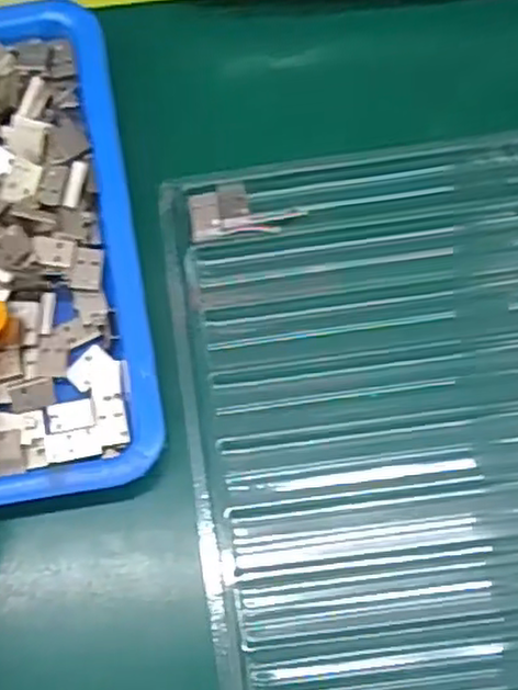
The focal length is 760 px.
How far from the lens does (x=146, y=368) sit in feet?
0.965

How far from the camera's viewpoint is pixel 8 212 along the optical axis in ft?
1.023

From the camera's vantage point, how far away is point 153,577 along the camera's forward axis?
0.288m

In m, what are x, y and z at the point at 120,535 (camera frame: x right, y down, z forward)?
(-0.057, 0.078, 0.297)

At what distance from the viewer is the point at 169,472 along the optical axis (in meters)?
0.306

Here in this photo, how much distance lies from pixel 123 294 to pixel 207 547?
0.107 metres

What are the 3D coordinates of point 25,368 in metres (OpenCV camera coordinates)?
(-0.097, 0.010, 0.308)

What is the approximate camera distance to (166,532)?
0.296 meters

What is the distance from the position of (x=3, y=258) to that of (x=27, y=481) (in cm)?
9.4

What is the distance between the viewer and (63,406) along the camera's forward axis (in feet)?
1.008

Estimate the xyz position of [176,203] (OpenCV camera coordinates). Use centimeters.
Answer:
(-3.8, -5.9, 34.8)

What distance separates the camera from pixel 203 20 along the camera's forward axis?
0.390 m

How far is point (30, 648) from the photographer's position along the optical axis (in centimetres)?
27.8

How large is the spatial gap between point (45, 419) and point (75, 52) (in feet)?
0.524

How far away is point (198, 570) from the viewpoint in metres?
0.290
